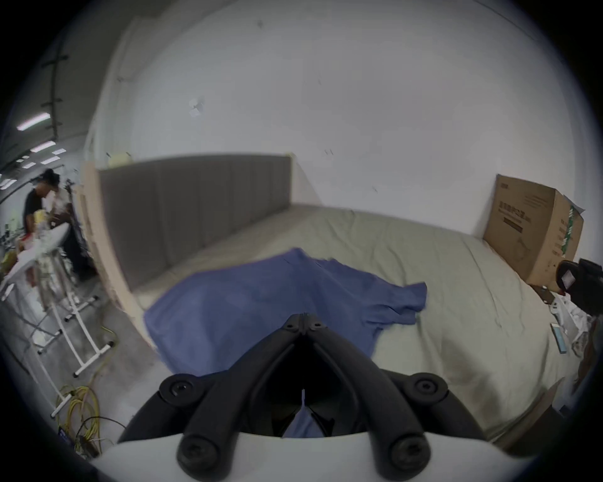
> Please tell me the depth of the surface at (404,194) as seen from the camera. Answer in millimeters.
About 1033 millimeters.
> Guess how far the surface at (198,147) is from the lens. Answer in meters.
Maybe 1.450 meters.
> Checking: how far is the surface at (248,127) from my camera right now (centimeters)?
I'd say 121.2 centimeters.
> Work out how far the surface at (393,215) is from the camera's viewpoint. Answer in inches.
Roughly 43.7 inches from the viewpoint.
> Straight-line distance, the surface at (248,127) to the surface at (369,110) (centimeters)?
Roughly 92.5 centimeters in a straight line.
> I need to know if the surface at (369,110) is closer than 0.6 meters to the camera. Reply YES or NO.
NO.
